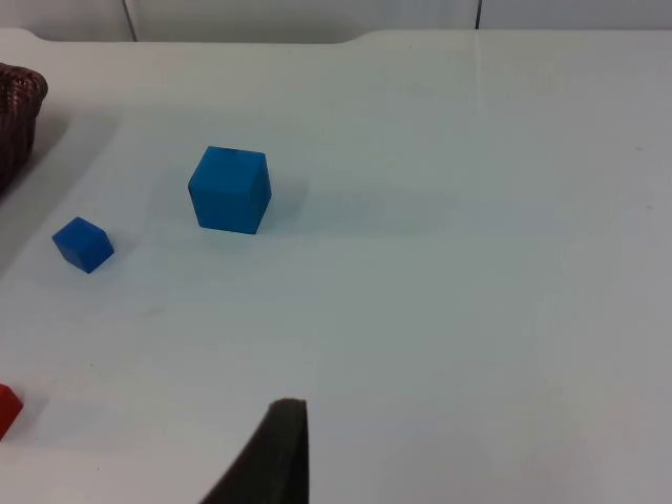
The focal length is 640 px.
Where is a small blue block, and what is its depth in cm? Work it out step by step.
Location: (83, 245)
Edge pixels: (66, 224), (100, 264)
Span in pixels = √((100 − 66)² + (264 − 224)²) = 52 px
True span ≈ 4.0 cm
Depth = focal length × true span / span in pixels = 640 × 4.0 / 52 = 49.2 cm
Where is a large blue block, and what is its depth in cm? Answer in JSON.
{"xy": [229, 189], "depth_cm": 49.8}
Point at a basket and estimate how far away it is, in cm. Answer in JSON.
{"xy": [21, 105], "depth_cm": 53.7}
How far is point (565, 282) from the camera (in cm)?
48.8
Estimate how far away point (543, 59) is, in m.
0.680
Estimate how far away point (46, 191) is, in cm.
57.9
